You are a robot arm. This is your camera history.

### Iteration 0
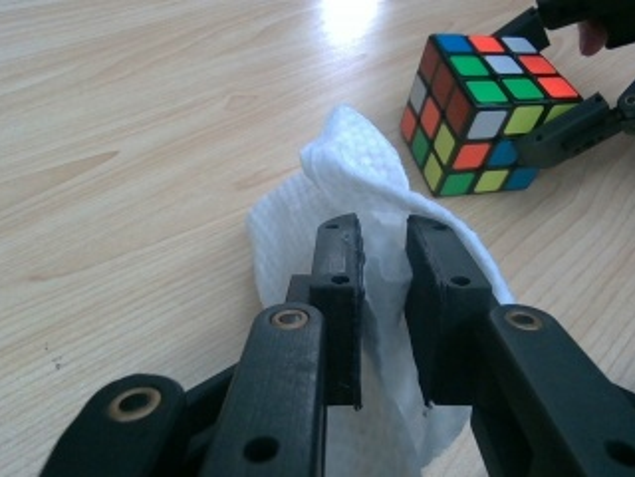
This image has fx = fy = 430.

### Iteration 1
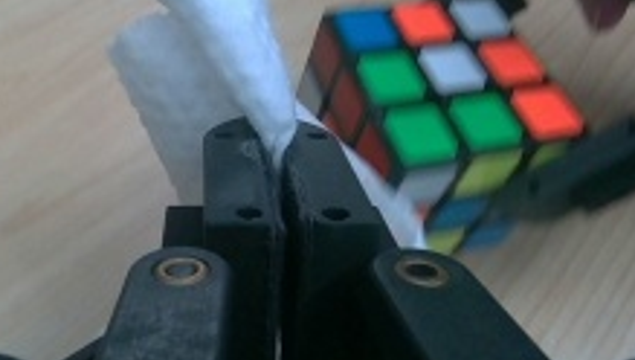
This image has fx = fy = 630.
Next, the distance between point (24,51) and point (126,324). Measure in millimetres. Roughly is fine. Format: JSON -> {"value_mm": 229}
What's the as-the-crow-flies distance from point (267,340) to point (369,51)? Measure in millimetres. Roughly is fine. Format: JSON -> {"value_mm": 110}
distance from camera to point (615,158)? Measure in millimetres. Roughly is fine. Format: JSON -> {"value_mm": 166}
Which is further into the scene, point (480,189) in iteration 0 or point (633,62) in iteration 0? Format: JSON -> {"value": "point (633,62) in iteration 0"}
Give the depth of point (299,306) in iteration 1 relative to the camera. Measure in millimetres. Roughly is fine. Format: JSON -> {"value_mm": 79}
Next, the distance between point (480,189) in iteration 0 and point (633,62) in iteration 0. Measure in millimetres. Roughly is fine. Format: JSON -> {"value_mm": 233}
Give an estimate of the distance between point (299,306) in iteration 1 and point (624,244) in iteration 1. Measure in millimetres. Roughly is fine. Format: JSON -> {"value_mm": 203}
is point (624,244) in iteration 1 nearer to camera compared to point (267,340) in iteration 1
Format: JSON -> {"value": false}
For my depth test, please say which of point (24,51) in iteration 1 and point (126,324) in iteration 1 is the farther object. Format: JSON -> {"value": "point (24,51) in iteration 1"}
